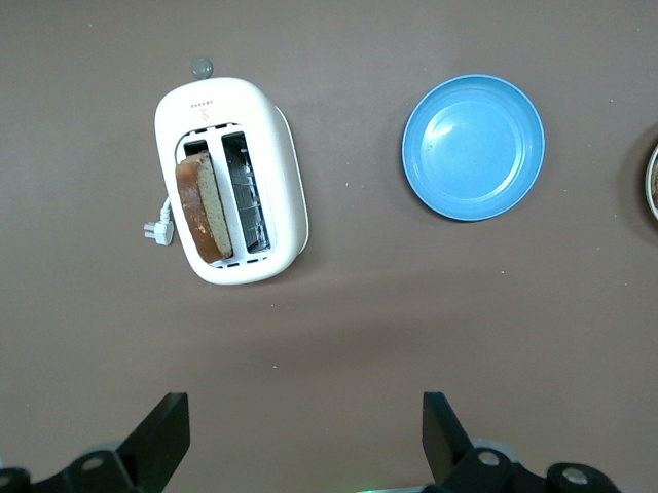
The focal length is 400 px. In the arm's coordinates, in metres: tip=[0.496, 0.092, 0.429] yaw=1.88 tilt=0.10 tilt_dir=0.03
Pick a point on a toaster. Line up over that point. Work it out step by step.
Toaster: pixel (222, 117)
Going straight down, the gripper lands at: (333, 239)
Gap right in the picture: about -0.108 m
Gap up in the picture: about 0.155 m
Picture right, in the arm's axes = (cos(yaw), sin(yaw)) = (cos(1.88), sin(1.88)) = (-0.304, 0.953)
Picture up, in the arm's axes = (-sin(yaw), cos(yaw)) = (-0.953, -0.304)
Move = gap right * picture right + gap up * picture up = -0.108 * (-0.304, 0.953) + 0.155 * (-0.953, -0.304) = (-0.115, -0.150) m
Target = tip + move = (0.496, 0.092) + (-0.115, -0.150) = (0.381, -0.058) m
Length of the move = sqrt((-0.115)^2 + (-0.150)^2) = 0.189 m
Lined up already (within 0.02 m)? 0.189 >= 0.02, so no
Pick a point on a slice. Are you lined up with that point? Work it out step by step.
Slice: pixel (195, 175)
Going straight down, the gripper lands at: (333, 239)
Gap right in the picture: about -0.119 m
Gap up in the picture: about 0.096 m
Picture right, in the arm's axes = (cos(yaw), sin(yaw)) = (cos(1.88), sin(1.88)) = (-0.304, 0.953)
Picture up, in the arm's axes = (-sin(yaw), cos(yaw)) = (-0.953, -0.304)
Move = gap right * picture right + gap up * picture up = -0.119 * (-0.304, 0.953) + 0.096 * (-0.953, -0.304) = (-0.055, -0.143) m
Target = tip + move = (0.496, 0.092) + (-0.055, -0.143) = (0.441, -0.051) m
Length of the move = sqrt((-0.055)^2 + (-0.143)^2) = 0.153 m
Lined up (within 0.02 m)? 0.153 >= 0.02, so no
